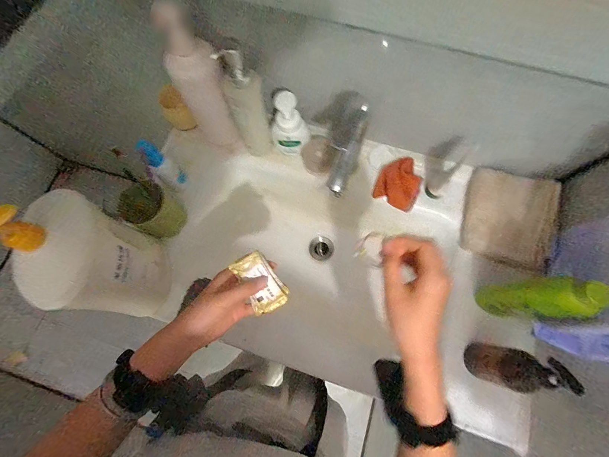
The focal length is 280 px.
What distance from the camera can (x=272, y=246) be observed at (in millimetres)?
715

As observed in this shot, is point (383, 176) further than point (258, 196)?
No

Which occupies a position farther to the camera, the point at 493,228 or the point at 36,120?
the point at 493,228

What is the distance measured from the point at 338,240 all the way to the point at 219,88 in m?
0.407

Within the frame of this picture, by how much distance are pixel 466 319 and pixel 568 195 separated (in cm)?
28.3

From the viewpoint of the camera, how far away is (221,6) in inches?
16.90

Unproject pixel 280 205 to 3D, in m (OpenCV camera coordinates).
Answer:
(-0.061, -0.057, 0.700)

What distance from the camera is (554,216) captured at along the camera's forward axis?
50.1 cm

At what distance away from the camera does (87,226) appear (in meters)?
0.395

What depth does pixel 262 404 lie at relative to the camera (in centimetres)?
42.9

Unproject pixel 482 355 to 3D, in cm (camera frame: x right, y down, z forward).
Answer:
(28.6, 20.5, 45.2)

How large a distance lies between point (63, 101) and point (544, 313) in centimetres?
73.0

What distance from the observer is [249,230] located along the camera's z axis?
700mm

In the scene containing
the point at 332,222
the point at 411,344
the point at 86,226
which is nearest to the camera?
the point at 411,344

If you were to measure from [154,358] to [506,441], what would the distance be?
0.564m

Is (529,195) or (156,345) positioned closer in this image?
(156,345)

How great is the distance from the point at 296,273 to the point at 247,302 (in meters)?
0.323

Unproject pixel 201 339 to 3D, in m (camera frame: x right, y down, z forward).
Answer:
(-0.121, 0.131, 0.332)

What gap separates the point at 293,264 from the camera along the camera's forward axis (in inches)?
27.90

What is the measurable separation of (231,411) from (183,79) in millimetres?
519

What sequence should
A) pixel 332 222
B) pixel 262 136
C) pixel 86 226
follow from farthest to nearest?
pixel 332 222, pixel 262 136, pixel 86 226

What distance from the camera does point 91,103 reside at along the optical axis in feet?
1.286

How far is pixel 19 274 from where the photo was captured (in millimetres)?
343
